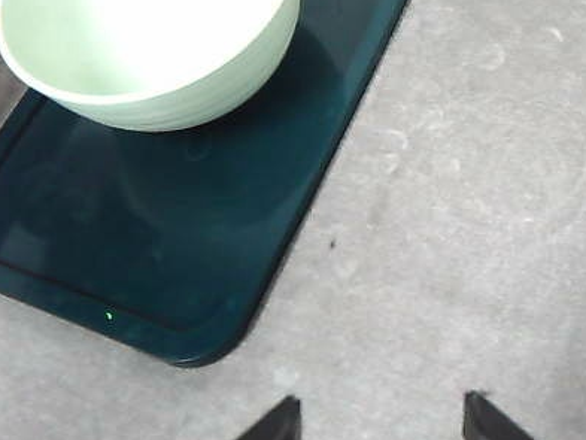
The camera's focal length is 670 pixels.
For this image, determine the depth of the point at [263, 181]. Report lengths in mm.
309 mm

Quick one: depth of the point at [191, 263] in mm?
299 mm

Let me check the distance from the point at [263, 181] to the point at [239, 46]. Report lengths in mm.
63 mm

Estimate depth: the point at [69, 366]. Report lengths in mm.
297 mm

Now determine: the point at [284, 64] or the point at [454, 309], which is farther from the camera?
the point at [284, 64]

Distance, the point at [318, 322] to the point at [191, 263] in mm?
63 mm

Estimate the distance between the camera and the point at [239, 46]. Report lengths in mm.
269 mm

